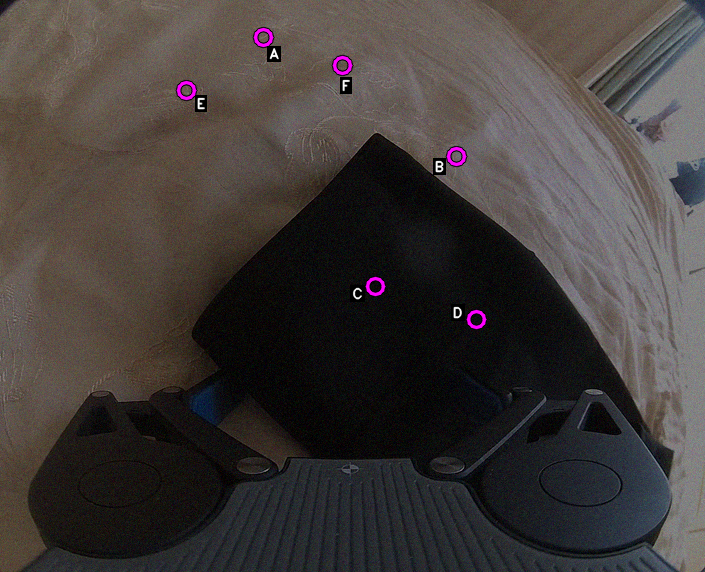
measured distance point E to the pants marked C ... 15.7 cm
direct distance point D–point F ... 22.1 cm
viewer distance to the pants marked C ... 15.5 cm
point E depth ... 14.6 cm
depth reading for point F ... 22.1 cm
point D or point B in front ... point D
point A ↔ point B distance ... 18.4 cm
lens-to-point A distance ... 18.8 cm
